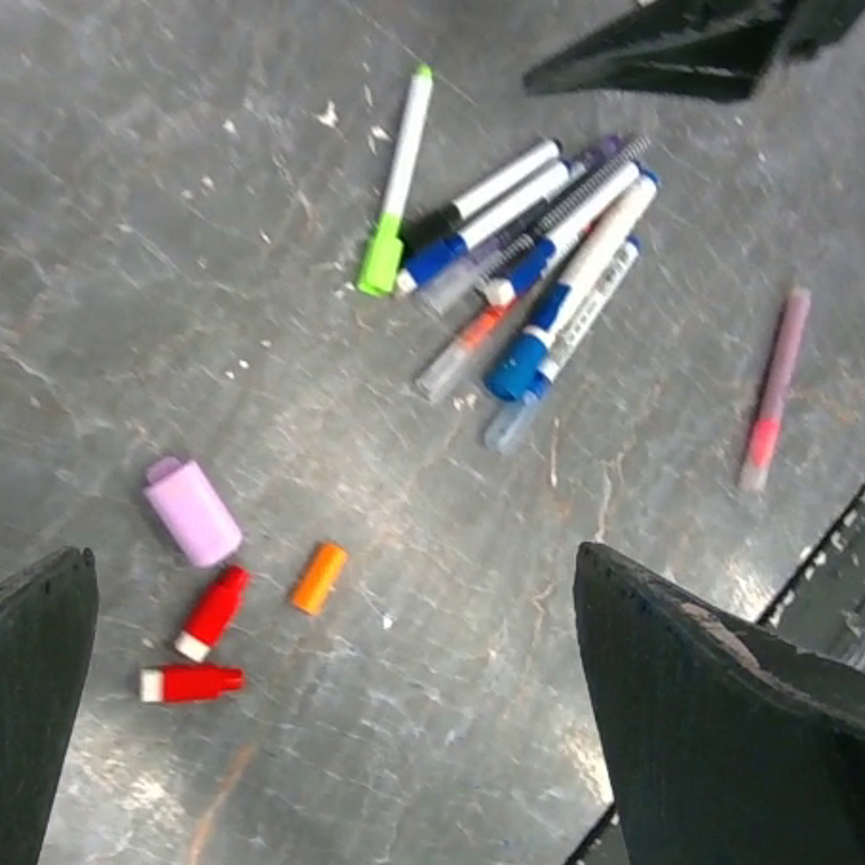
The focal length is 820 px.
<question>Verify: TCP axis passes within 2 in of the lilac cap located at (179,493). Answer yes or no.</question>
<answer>no</answer>
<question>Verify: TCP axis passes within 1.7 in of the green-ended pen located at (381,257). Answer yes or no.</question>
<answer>no</answer>
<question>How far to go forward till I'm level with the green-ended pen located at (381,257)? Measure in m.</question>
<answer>0.22 m or so.</answer>
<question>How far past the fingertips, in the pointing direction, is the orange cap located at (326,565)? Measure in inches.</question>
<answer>4 in ahead.</answer>
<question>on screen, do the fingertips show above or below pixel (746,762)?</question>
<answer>In the picture, the fingertips are above pixel (746,762).</answer>
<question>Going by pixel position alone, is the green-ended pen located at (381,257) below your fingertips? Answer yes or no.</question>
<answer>No.</answer>
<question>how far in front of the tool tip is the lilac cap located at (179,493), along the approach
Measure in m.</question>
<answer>About 0.11 m.</answer>
